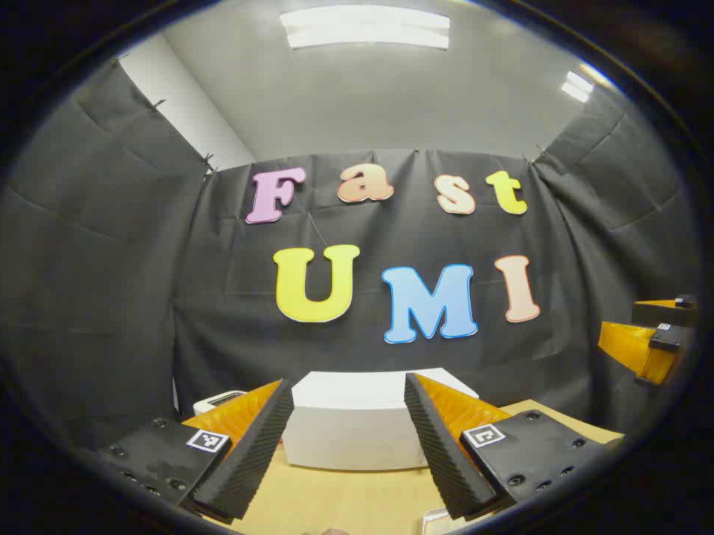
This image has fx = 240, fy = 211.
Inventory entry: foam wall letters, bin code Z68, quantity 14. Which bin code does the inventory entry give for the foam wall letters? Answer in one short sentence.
The bin code for the foam wall letters is Z68.
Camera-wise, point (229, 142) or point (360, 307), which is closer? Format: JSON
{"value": "point (360, 307)"}
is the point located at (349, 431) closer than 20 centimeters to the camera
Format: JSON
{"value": false}
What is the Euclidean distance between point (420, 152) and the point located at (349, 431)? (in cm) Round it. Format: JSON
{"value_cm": 138}
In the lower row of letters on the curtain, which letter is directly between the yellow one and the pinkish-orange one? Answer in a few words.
The blue letter M
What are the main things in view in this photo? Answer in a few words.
Gripper jaws, colorful letters, dark curtains, a white box, a table, ceiling lights
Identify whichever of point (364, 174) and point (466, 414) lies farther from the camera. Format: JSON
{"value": "point (364, 174)"}
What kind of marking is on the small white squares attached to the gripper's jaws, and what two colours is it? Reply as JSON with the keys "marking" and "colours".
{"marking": "square fiducial tag pattern", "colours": ["black", "white"]}
